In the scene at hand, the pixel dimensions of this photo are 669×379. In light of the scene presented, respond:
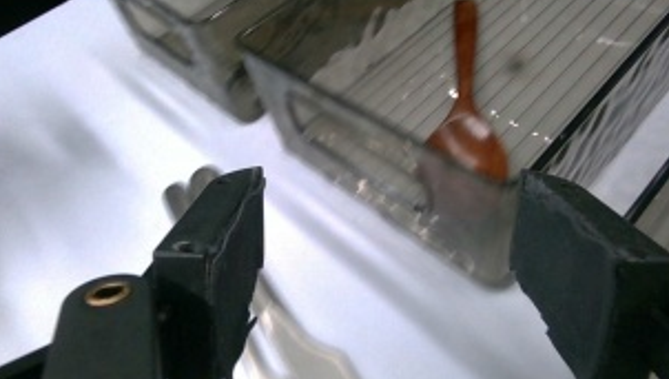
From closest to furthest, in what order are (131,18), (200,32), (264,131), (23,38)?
(200,32) → (264,131) → (131,18) → (23,38)

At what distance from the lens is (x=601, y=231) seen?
0.242ft

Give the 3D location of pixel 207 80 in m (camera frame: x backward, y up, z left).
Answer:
(-0.293, 0.067, 0.078)

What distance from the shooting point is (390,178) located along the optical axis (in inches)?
7.95

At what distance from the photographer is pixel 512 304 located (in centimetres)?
19.9

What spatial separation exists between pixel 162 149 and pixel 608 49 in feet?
0.91

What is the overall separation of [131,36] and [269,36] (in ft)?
0.59

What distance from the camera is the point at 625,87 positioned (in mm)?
177

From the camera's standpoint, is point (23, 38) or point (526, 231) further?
point (23, 38)

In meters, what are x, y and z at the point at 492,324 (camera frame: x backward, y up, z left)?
(-0.196, -0.054, -0.064)

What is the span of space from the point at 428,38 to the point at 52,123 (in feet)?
0.91

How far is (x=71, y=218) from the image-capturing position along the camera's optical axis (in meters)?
0.29

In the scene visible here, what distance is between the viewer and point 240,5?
252 mm

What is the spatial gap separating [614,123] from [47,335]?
0.916 feet

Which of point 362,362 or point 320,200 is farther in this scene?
point 320,200

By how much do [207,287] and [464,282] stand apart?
0.532 ft

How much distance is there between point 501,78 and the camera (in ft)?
0.91

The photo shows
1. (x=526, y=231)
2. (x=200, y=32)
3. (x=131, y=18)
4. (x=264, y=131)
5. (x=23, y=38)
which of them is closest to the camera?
(x=526, y=231)

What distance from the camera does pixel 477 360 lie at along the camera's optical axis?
0.19 metres

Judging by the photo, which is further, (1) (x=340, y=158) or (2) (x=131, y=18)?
(2) (x=131, y=18)

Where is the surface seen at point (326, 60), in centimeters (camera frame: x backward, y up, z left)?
(-27.7, 7.5, 0.4)

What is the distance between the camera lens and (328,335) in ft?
0.69

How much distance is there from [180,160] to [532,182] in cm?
24.4
